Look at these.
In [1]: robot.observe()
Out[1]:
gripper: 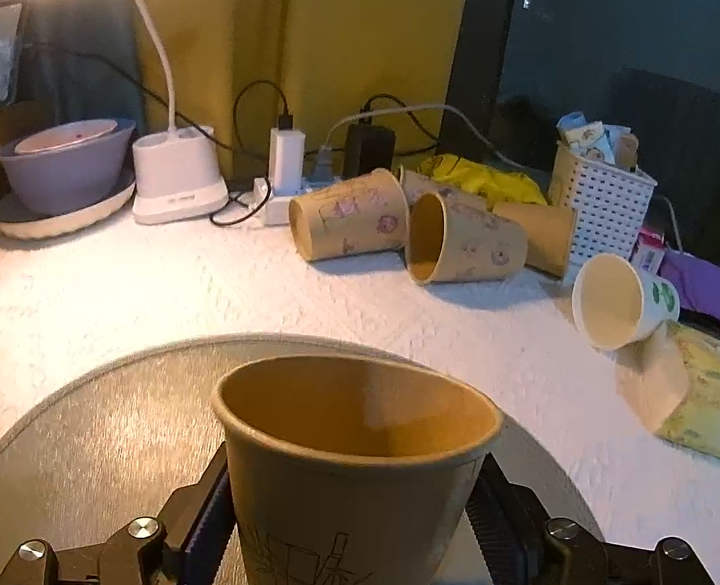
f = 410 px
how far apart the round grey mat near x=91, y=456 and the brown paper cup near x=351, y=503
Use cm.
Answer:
approx 15.9 centimeters
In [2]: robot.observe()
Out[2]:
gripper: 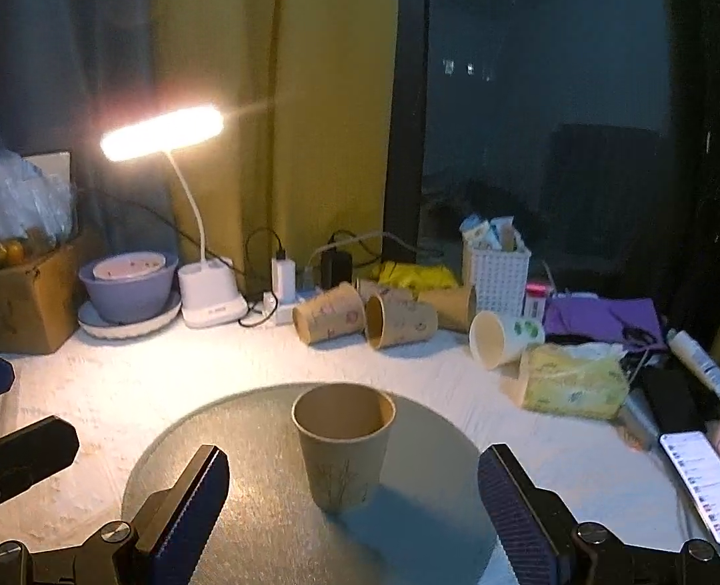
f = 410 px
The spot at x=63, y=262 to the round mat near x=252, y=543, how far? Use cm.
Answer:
Best guess: 50.7 centimeters.
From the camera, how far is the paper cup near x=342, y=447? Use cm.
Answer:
24.6 centimeters, roughly.
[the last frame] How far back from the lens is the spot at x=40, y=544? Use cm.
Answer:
Somewhere near 20.2 centimeters.
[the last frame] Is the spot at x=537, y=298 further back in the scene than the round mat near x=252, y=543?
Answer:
Yes.
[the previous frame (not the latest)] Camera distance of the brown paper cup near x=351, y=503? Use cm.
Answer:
I'd say 6.6 centimeters.
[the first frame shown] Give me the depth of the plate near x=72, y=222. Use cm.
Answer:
It's 32.0 centimeters away.
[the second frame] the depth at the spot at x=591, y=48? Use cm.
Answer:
About 77.8 centimeters.
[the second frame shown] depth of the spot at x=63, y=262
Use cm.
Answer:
The spot at x=63, y=262 sits about 50.0 centimeters away.
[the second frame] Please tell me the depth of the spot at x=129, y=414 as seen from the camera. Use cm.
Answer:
37.6 centimeters.
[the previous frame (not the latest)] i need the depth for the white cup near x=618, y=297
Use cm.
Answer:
Roughly 25.8 centimeters.
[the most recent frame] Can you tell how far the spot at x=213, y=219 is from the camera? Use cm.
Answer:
The depth is 61.5 centimeters.
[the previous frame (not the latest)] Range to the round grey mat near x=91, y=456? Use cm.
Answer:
Depth: 15.3 centimeters.
